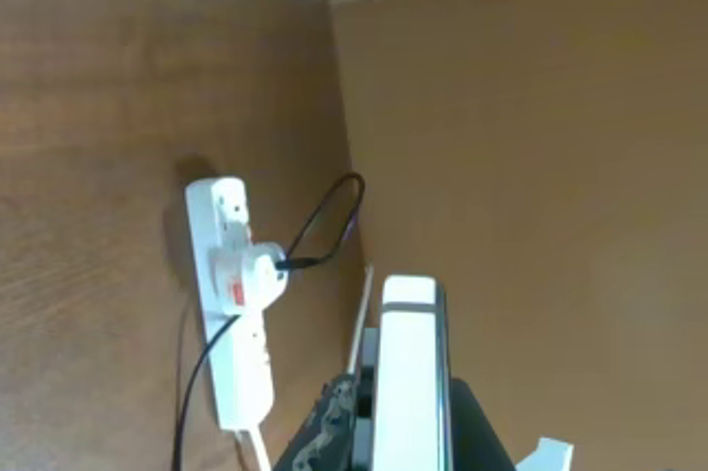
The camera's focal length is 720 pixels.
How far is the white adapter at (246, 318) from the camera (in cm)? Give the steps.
Physical size ≈ 20.7 cm
Endpoints: (228, 176), (260, 421)
Apparent size = √((260 − 228)² + (421 − 176)²) = 247 px
Depth = focal length × physical size ÷ apparent size = 720 × 20.7 ÷ 247 = 60.3 cm
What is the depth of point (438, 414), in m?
0.073
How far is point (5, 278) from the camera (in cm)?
38.9
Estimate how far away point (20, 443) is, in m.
0.387
